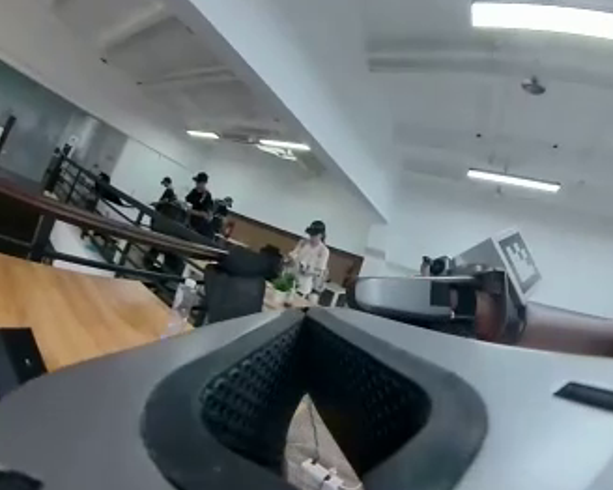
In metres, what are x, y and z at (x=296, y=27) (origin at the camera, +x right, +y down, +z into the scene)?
(-0.078, -1.568, 1.654)

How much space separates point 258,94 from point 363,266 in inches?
143.87

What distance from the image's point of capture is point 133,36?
347.1 cm

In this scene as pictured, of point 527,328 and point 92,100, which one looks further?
point 92,100

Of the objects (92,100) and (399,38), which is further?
(92,100)

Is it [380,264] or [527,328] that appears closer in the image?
[527,328]

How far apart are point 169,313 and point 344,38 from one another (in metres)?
2.577

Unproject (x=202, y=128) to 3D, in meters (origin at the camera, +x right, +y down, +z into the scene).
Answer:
(-2.504, -2.692, 6.075)

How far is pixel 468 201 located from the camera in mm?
4261

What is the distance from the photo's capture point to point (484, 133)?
3.055m

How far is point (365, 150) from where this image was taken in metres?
3.149

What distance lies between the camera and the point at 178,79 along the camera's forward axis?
14.191ft

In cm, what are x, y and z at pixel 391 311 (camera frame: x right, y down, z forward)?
(6.1, 4.9, 20.6)

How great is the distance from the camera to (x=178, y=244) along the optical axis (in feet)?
5.175

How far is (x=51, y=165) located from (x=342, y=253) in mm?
6534

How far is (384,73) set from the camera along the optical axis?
270.8 centimetres

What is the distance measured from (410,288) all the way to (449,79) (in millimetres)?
3184

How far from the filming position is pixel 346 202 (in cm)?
523.1

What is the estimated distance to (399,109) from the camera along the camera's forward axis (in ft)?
10.706

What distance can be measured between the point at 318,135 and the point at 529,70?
2.193 meters

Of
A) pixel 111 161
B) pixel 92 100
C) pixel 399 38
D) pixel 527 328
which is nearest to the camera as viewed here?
pixel 527 328

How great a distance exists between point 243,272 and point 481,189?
13.625 feet

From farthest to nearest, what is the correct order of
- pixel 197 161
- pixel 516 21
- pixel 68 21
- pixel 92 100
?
1. pixel 197 161
2. pixel 92 100
3. pixel 68 21
4. pixel 516 21
